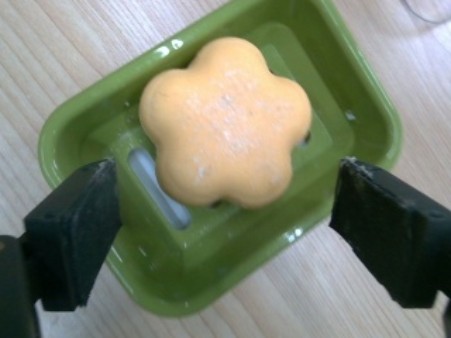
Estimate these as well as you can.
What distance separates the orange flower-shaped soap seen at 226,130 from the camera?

About 10.3cm.

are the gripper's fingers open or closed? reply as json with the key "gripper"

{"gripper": "open"}

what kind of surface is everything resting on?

it's all on a light surface with a wood grain look.

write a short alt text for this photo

a flower-shaped orange object sits in a green dish between two black gripper fingers.

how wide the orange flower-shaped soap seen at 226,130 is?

Looks like 5.7cm.

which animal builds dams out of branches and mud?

the beaver

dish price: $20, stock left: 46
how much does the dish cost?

the dish costs $20.

